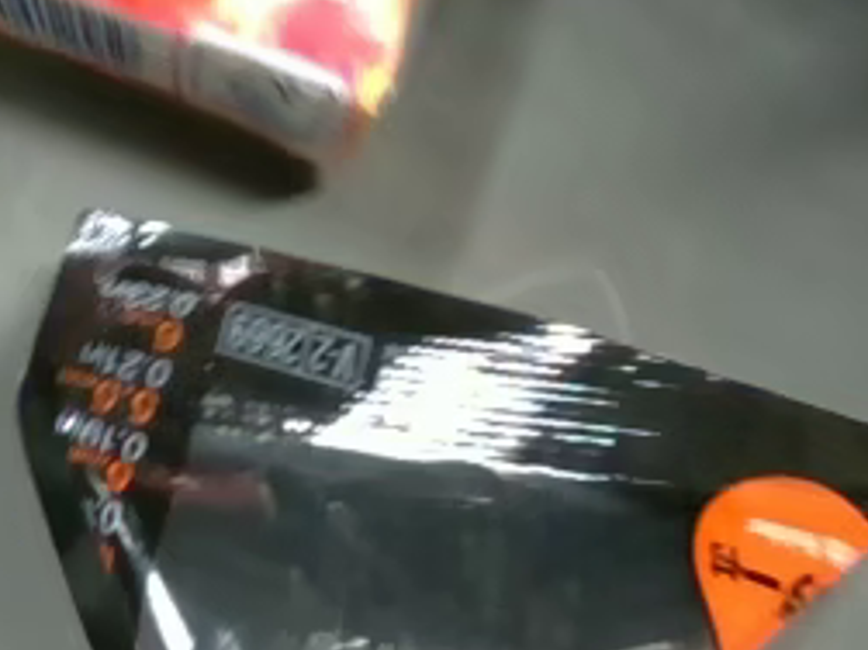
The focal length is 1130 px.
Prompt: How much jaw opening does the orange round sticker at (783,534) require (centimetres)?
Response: 1.8 cm

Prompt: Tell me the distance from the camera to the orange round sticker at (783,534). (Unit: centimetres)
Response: 11.8 cm

